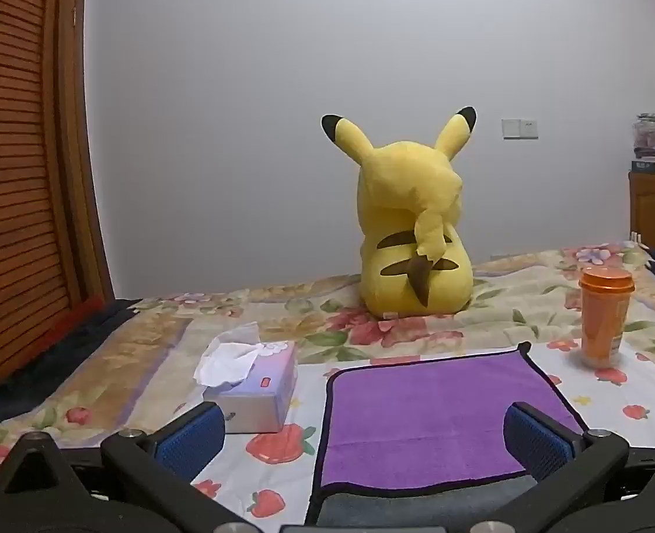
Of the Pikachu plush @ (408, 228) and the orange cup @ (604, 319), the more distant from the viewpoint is the Pikachu plush.
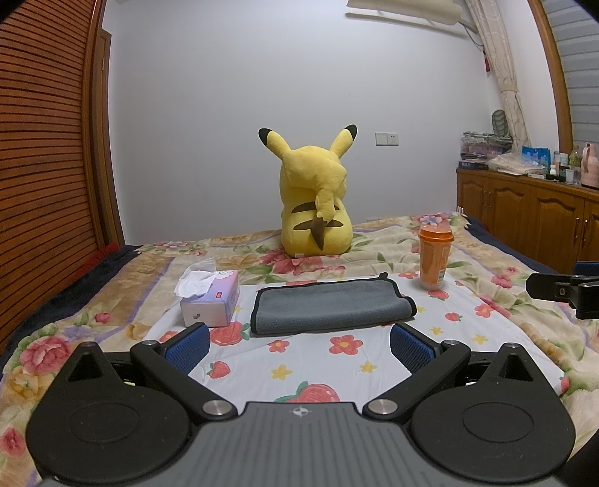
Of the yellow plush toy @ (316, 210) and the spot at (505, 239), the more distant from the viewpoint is the spot at (505, 239).
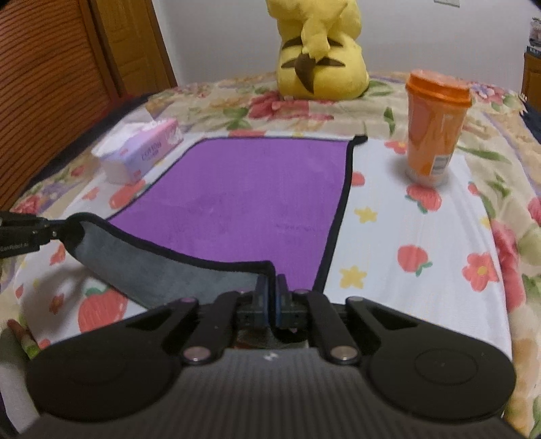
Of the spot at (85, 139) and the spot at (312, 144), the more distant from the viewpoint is the spot at (85, 139).
